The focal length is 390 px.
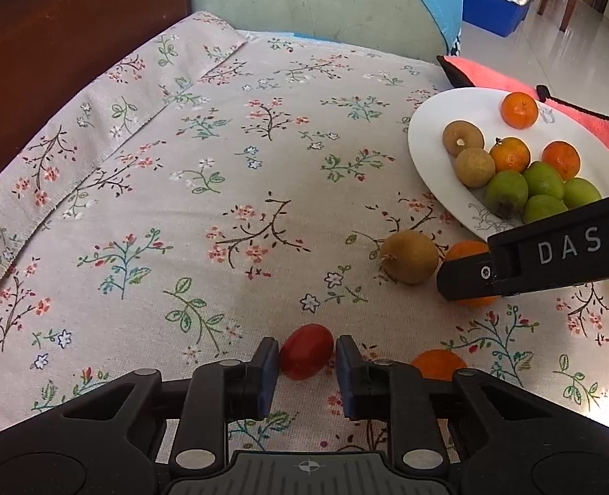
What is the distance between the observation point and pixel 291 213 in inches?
8.72

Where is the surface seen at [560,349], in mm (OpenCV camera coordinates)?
(138, 54, 171)

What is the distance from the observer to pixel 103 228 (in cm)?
21.4

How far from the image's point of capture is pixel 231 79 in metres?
0.339

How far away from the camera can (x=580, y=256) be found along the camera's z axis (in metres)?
0.098

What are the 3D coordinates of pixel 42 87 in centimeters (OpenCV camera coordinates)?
(-19.4, -11.9, 22.2)

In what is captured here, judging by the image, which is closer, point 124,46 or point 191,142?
point 191,142

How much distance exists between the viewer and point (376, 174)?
9.83 inches

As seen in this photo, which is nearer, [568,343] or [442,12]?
[568,343]

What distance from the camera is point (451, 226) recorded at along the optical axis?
22.0 centimetres

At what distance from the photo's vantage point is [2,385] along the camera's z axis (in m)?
0.148

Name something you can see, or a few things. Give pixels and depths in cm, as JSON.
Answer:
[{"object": "flowered tablecloth", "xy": [206, 164], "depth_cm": 24.7}]

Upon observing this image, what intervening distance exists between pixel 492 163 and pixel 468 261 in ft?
0.350

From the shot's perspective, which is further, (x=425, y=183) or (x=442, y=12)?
(x=442, y=12)

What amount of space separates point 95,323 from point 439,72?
15.15 inches

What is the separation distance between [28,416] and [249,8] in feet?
1.476

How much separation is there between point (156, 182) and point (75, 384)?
0.137 meters

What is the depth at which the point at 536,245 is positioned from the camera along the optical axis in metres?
0.111
